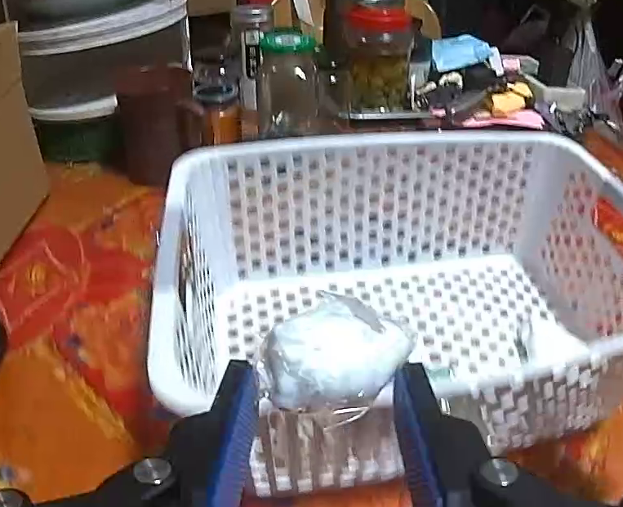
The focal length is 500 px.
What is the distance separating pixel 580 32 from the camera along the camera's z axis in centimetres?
83.0

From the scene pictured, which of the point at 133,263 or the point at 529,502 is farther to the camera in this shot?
the point at 133,263

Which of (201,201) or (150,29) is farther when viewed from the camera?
(150,29)

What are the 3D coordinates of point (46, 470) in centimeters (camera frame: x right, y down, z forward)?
(-17.3, 14.0, 27.3)

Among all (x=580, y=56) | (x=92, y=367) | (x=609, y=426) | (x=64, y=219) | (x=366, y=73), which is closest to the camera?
(x=609, y=426)

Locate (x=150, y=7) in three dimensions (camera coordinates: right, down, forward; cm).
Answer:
(-18.9, -28.5, 51.8)

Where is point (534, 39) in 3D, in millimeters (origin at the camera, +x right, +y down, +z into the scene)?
(478, -461, 941)

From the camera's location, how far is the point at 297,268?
0.40 meters

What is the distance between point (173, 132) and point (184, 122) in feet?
0.05

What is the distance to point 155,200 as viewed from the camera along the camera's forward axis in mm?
507

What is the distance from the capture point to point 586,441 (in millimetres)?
291

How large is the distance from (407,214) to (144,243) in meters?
0.24

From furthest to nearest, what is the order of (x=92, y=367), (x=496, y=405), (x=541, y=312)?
(x=541, y=312), (x=92, y=367), (x=496, y=405)

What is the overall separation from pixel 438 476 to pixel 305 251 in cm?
31.8

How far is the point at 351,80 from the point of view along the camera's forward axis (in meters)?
0.57

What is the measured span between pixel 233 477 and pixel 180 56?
0.59 m

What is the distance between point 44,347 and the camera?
1.158ft

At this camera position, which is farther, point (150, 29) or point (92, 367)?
point (150, 29)

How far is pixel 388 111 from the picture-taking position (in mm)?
644

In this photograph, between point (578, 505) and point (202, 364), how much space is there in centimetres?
23.9

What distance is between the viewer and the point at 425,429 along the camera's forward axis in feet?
0.29

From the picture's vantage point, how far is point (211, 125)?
0.53m

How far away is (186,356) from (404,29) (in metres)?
0.54
